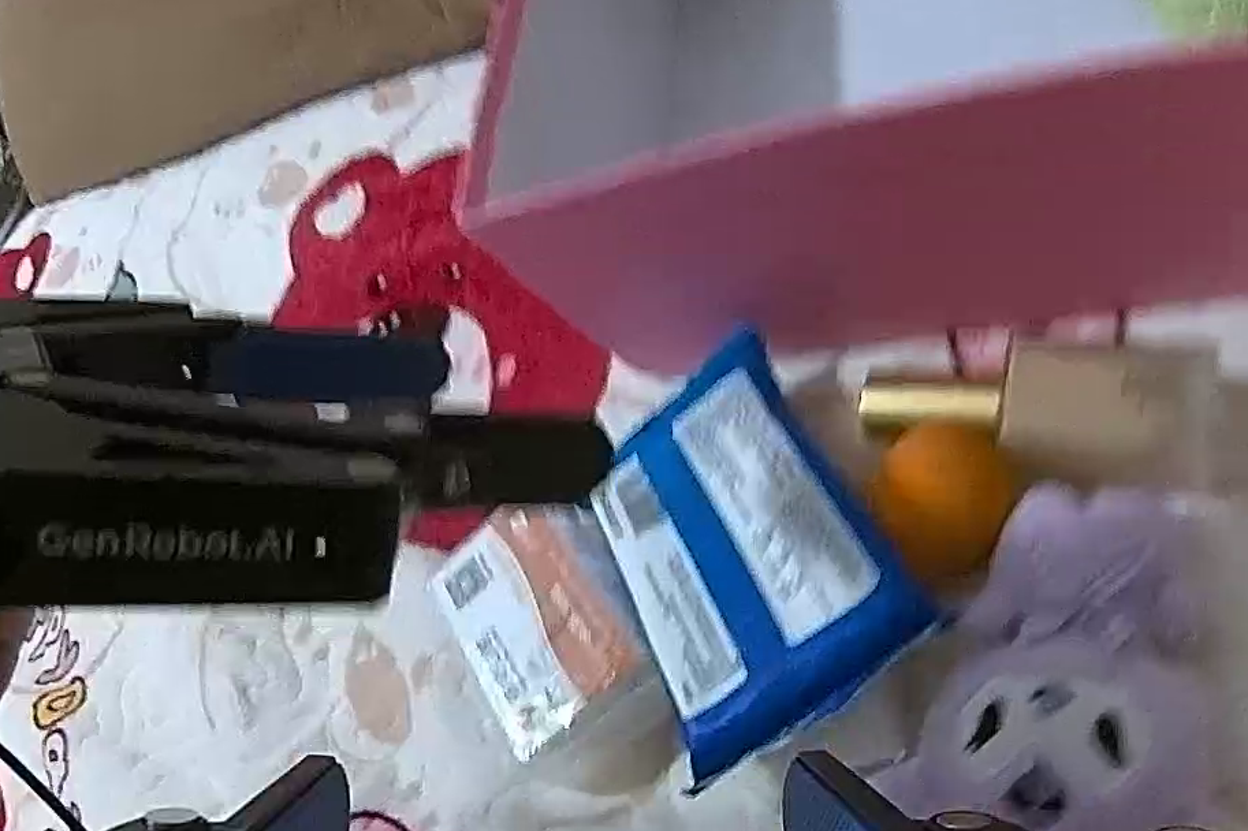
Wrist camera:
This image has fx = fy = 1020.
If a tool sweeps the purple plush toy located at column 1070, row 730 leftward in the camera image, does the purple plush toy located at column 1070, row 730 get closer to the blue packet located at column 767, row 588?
Yes
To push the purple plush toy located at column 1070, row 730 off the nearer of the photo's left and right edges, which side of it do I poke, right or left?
Left
